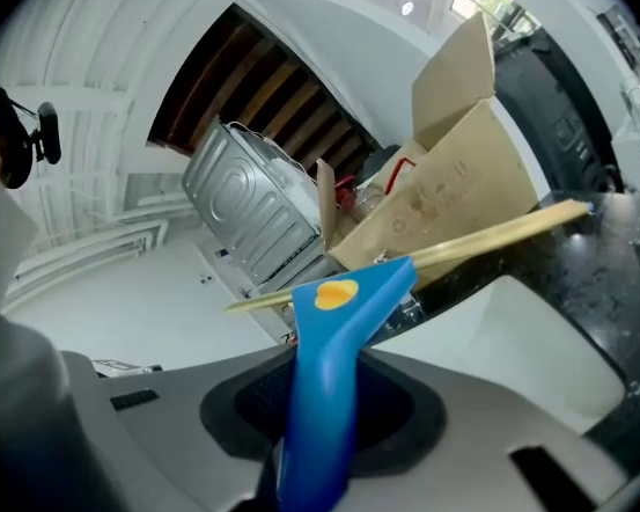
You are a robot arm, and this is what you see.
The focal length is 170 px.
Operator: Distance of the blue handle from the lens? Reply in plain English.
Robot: It's 2.9 inches away.
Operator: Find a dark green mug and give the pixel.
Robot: This image doesn't seem to have a dark green mug in it.
